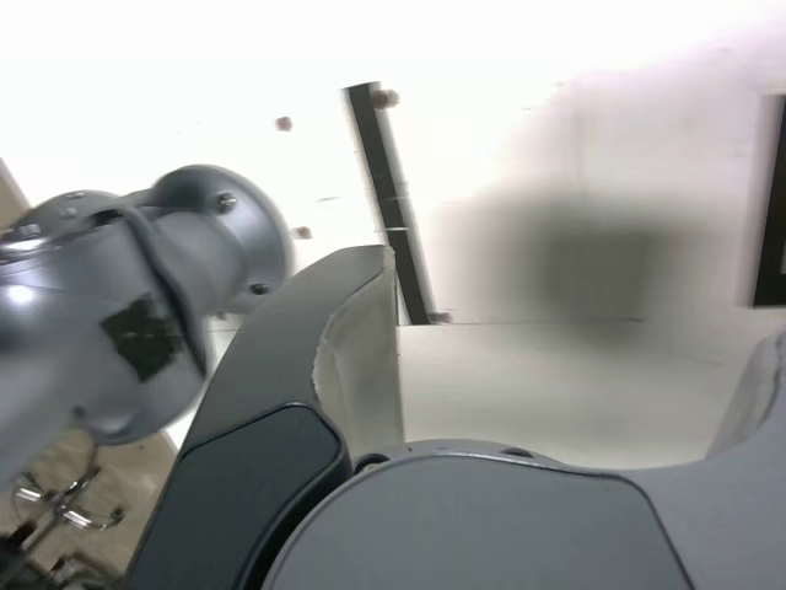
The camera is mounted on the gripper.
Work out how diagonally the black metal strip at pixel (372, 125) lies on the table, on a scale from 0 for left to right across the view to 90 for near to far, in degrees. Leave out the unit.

75

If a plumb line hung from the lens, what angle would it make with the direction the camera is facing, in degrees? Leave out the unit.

36

